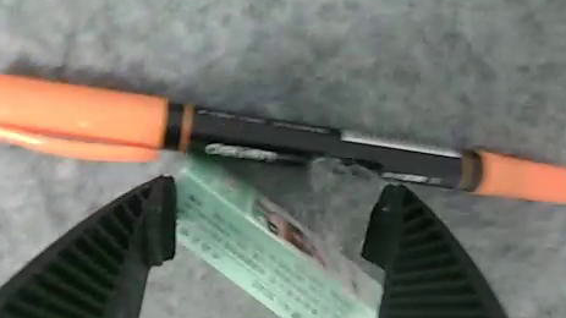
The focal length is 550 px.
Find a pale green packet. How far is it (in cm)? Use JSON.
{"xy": [231, 225], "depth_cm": 12.4}
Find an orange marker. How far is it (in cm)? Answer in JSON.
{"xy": [47, 116], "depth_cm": 11.6}
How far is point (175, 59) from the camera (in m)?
0.127
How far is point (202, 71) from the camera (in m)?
0.128
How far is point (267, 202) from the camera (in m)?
0.132
